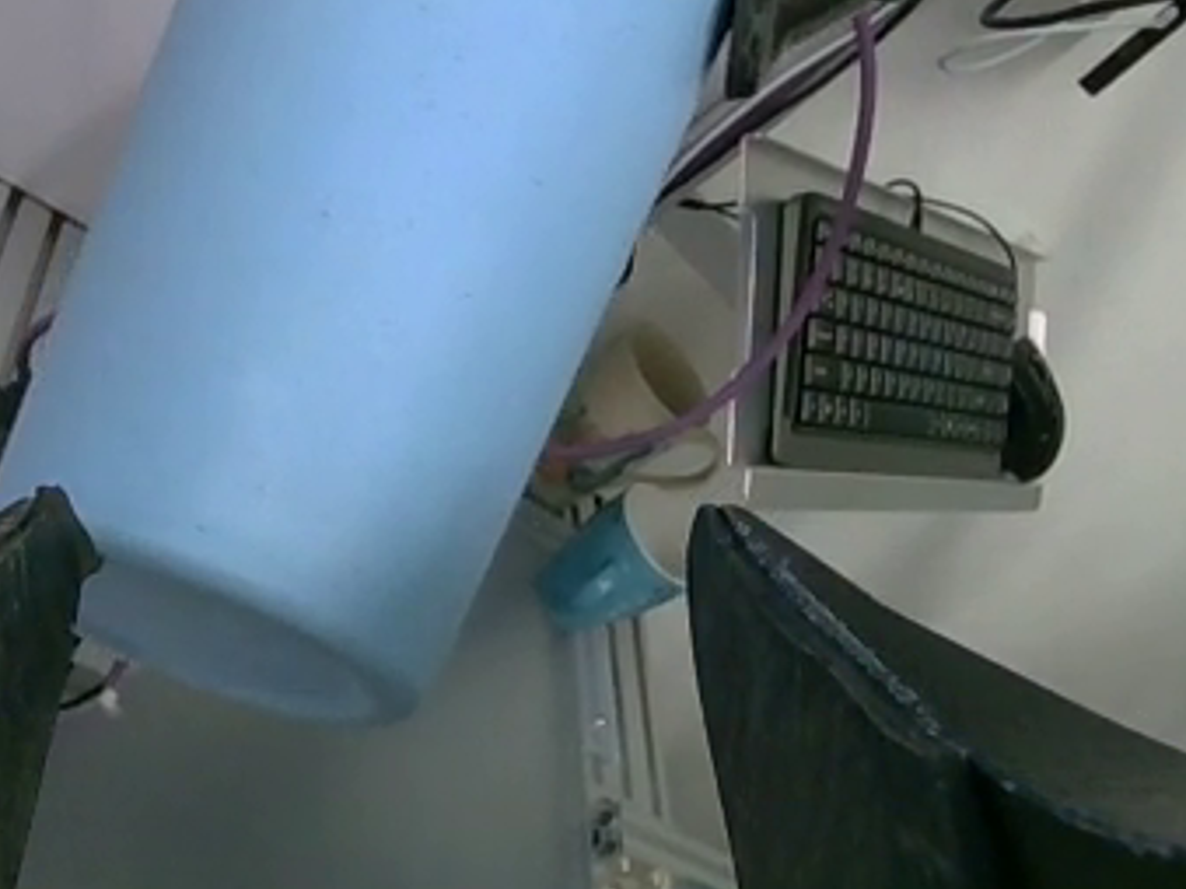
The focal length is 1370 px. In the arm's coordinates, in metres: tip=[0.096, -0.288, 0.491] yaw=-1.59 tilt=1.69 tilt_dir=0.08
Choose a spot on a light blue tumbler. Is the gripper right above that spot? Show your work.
Light blue tumbler: at (418, 99)
Going straight down, the gripper lands at: (352, 546)
Offset right in the image ~ -0.014 m (as if seen from straight overhead; perspective puts the point's pixel right of the landing spot)
Offset up in the image ~ 0.047 m
Image right, in the arm's axes = (cos(yaw), sin(yaw)) = (cos(-1.59), sin(-1.59)) = (-0.019, -1.000)
Image up, in the arm's axes = (-sin(yaw), cos(yaw)) = (1.000, -0.019)
Move = offset right * image right + offset up * image up = -0.014 * (-0.019, -1.000) + 0.047 * (1.000, -0.019) = (0.047, 0.013) m
Target = tip + move = (0.096, -0.288) + (0.047, 0.013) = (0.143, -0.275) m
Length of the move = sqrt(0.047**2 + 0.013**2) = 0.049 m
Lined up (within 0.02 m)? 0.049 >= 0.02, so no
